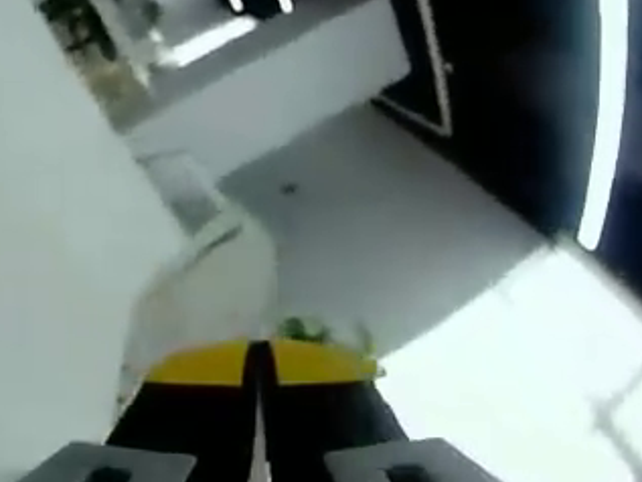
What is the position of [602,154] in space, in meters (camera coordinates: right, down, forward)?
(1.474, -0.335, 1.855)

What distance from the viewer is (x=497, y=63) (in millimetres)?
2746

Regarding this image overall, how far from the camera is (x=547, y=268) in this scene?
8.822 feet

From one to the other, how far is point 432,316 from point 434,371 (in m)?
0.383

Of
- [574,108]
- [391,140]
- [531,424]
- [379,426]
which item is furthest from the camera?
[391,140]

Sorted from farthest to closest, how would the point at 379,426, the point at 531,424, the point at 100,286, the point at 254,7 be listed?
the point at 254,7
the point at 531,424
the point at 100,286
the point at 379,426

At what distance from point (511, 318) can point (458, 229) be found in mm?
819

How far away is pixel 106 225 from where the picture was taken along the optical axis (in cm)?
68.7

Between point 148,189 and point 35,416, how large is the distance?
36.18 inches

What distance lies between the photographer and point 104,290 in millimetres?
562

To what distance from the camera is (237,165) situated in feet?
10.538

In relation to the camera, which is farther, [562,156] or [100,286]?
[562,156]

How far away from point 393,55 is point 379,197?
1143 millimetres

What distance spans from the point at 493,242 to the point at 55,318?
2.976m

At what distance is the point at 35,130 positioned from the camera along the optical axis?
541 millimetres

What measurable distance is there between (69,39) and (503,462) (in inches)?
160.45

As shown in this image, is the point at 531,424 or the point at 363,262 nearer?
the point at 531,424

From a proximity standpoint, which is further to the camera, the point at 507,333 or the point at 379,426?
the point at 507,333

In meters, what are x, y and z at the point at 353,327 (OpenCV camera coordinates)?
(0.230, 0.588, 2.904)

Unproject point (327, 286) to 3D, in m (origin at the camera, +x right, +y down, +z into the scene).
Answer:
(0.049, 0.332, 3.140)

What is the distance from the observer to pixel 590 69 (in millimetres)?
2068

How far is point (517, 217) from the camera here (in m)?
2.993

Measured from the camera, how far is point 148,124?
2.686m
